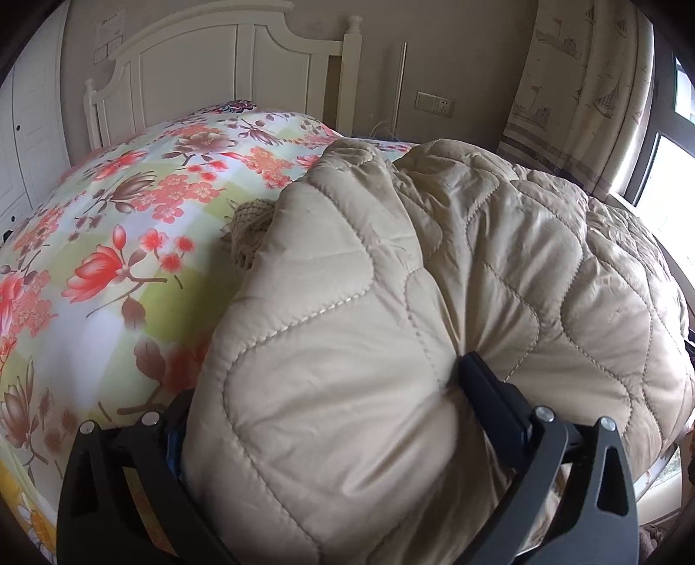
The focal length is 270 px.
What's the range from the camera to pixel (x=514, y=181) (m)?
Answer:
Around 0.150 m.
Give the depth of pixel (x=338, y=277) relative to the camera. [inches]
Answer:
Around 3.7 in.
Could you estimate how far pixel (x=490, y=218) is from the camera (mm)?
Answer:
Around 130 mm.
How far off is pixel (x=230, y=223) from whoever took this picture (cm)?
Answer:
Around 19.7 cm.
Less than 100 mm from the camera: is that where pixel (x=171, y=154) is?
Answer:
No.
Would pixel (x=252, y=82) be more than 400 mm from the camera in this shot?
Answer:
Yes.
